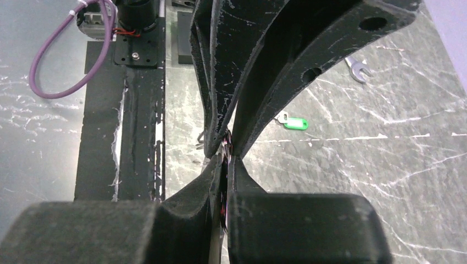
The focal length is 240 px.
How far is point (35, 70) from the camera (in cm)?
36.6
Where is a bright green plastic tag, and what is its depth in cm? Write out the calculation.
Pixel: (297, 124)
Edge pixels: (286, 123), (308, 124)
Span in the image = √((308 − 286)² + (124 − 123)²) = 22 px
Real span ≈ 4.3 cm
Distance from the camera = focal length × real span / span in the image = 240 × 4.3 / 22 = 46.9 cm
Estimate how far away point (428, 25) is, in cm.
63.6
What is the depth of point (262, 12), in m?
0.073
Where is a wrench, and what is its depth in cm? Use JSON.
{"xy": [357, 67], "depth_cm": 51.9}
